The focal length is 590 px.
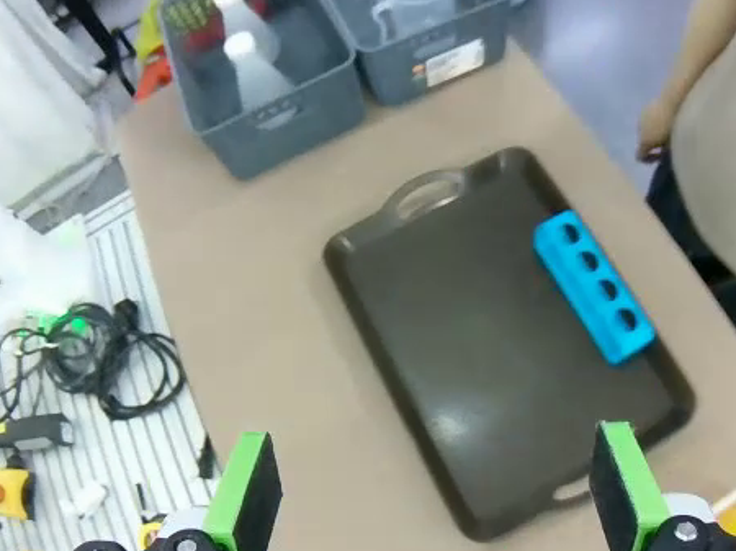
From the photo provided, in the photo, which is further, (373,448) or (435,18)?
(435,18)

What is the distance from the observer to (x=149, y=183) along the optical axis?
838mm

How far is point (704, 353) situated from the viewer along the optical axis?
59.2 centimetres

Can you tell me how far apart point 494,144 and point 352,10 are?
1.122 feet

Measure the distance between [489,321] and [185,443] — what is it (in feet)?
1.569

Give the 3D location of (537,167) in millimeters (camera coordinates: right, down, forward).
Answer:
(203, -131, 691)

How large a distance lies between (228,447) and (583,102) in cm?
161.8

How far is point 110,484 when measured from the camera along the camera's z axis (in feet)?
2.689

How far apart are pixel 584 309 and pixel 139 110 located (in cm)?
74.3

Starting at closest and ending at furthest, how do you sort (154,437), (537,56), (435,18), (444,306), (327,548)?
(327,548) → (444,306) → (435,18) → (154,437) → (537,56)

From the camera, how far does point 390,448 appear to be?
0.630 meters

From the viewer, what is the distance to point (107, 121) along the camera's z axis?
212.7 centimetres

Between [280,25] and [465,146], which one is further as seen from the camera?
[280,25]

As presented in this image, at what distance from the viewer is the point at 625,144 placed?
1.716 m

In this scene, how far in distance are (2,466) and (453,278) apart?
2.649ft

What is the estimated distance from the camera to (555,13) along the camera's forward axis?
1.957 m

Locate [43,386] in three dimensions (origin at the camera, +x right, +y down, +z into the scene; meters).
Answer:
(-0.555, 0.187, 0.900)

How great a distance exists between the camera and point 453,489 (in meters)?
0.590

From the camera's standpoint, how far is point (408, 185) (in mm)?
702

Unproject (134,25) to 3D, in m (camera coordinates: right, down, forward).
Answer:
(-0.959, -0.997, 2.138)

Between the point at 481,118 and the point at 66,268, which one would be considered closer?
the point at 481,118

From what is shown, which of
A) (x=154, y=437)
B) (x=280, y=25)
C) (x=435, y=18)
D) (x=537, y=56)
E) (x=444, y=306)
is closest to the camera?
(x=444, y=306)

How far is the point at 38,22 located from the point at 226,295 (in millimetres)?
1769
